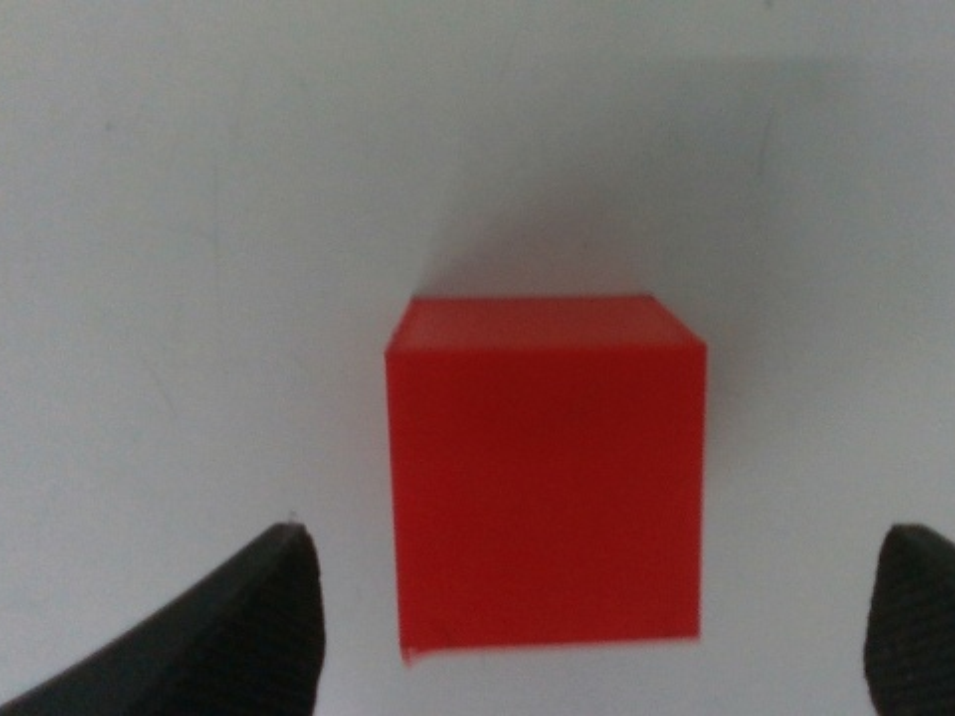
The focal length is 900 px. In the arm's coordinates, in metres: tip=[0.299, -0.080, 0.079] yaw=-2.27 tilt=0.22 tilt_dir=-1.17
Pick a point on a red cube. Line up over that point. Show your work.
Red cube: pixel (546, 468)
Going straight down, the gripper lands at: (571, 550)
Offset right in the picture ≈ -0.005 m
Offset up in the picture ≈ 0.013 m
Picture right, in the arm's axes = (cos(yaw), sin(yaw)) = (cos(-2.27), sin(-2.27)) = (-0.644, -0.765)
Picture up, in the arm's axes = (-sin(yaw), cos(yaw)) = (0.765, -0.644)
Move = offset right × picture right + offset up × picture up = -0.005 × (-0.644, -0.765) + 0.013 × (0.765, -0.644) = (0.013, -0.005) m
Target = tip + move = (0.299, -0.080) + (0.013, -0.005) = (0.312, -0.085) m
Length of the move = √(0.013² + (-0.005)²) = 0.014 m
Lined up to begin with (within 0.02 m)? 0.014 < 0.02, so yes
